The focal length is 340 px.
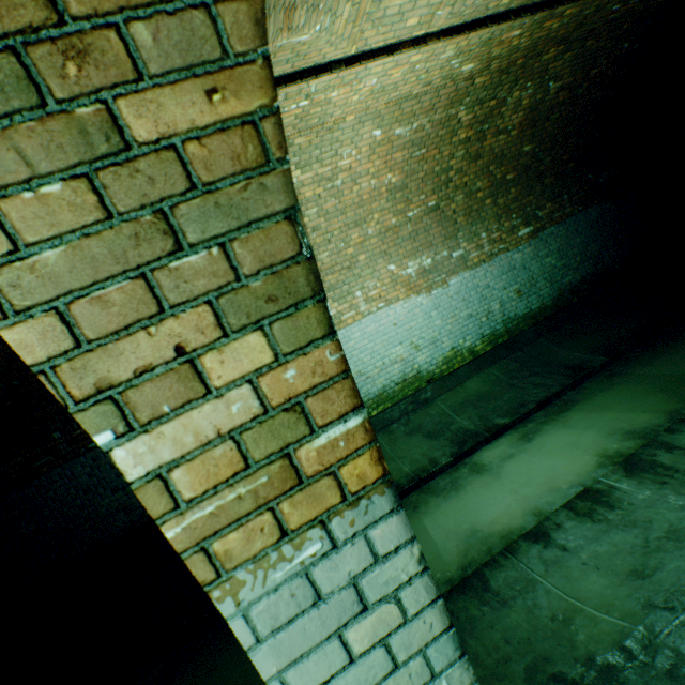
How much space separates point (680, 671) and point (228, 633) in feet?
13.0

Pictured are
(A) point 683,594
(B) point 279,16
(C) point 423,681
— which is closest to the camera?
(C) point 423,681

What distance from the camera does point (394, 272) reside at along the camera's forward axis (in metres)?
6.17

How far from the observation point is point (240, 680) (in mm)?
3215

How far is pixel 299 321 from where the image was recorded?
753 mm

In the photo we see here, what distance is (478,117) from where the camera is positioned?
5473 mm

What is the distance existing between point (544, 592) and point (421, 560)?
2542 millimetres

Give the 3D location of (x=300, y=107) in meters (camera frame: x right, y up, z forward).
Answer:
(-0.43, 2.37, 3.46)

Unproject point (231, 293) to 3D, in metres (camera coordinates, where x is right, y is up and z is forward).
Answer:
(-0.23, 0.10, 0.70)

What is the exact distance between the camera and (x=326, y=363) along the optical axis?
2.56ft

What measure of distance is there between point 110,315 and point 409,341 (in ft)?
19.4

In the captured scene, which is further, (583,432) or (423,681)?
(583,432)

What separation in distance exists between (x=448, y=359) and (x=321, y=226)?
338cm

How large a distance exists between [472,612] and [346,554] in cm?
270

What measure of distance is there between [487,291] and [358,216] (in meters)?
3.02

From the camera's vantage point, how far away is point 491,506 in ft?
12.7

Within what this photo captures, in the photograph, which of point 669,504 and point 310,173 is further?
point 310,173

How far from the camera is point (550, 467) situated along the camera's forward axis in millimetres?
4043

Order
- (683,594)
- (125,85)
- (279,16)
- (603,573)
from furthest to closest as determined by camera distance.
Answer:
(603,573), (683,594), (279,16), (125,85)

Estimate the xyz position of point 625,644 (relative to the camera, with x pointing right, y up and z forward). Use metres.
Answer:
(1.53, -1.64, 1.86)

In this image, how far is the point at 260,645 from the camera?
2.53ft

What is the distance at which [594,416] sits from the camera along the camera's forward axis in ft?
14.9

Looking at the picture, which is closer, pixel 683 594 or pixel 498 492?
pixel 683 594
